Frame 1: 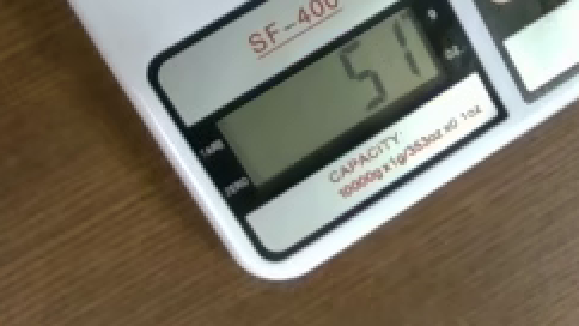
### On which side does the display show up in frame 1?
right

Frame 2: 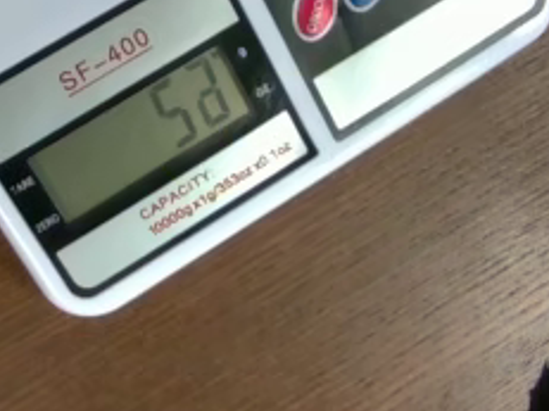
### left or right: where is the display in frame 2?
left

